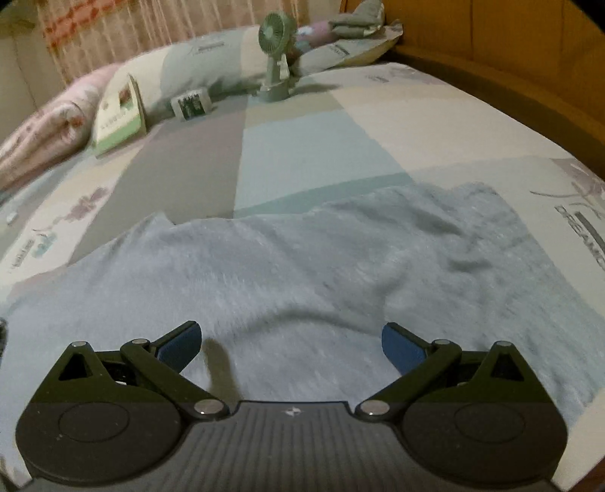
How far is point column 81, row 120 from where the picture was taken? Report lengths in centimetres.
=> 70.1 centimetres
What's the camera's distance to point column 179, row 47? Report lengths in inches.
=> 24.2 inches
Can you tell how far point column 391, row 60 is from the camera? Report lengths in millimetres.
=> 737 millimetres
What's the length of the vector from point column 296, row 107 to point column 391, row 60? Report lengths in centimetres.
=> 58.5 centimetres
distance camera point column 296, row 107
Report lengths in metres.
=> 0.461 metres
